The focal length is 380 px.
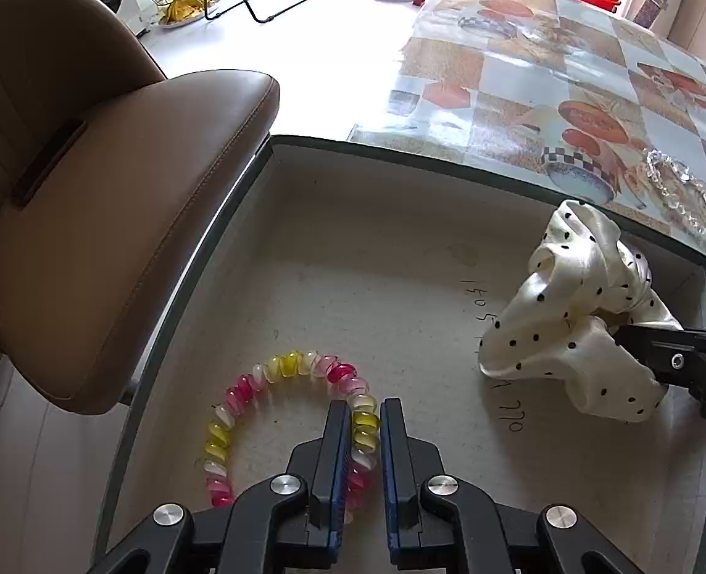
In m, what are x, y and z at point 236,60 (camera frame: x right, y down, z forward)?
(-0.464, -0.899, 1.262)

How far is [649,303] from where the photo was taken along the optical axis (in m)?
0.113

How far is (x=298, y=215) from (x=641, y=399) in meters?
0.152

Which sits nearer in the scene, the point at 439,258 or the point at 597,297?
the point at 597,297

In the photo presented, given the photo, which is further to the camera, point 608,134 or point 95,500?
point 95,500

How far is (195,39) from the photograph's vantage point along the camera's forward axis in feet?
4.666

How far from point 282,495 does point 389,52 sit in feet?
4.747

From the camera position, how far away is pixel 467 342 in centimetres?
13.8

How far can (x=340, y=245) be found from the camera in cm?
16.0

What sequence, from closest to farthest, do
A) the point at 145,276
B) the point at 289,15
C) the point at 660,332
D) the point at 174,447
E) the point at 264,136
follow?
1. the point at 660,332
2. the point at 174,447
3. the point at 145,276
4. the point at 264,136
5. the point at 289,15

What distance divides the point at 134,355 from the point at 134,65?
45.6cm

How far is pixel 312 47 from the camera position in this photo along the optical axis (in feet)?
4.098

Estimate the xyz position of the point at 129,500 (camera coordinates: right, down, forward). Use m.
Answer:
(-0.082, 0.074, 0.103)

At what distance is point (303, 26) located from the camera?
1.343 m

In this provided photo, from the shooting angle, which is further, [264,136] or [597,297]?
[264,136]

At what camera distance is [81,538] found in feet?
1.863

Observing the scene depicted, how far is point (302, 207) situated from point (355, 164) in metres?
0.030

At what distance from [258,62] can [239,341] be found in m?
1.433

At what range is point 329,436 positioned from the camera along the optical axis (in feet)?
0.320

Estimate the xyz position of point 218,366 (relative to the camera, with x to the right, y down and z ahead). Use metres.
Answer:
(-0.051, 0.030, 0.136)

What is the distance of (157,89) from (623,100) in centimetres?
57.9

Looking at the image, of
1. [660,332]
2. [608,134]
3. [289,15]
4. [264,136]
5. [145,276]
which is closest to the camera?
[660,332]

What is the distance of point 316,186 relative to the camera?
0.161 meters
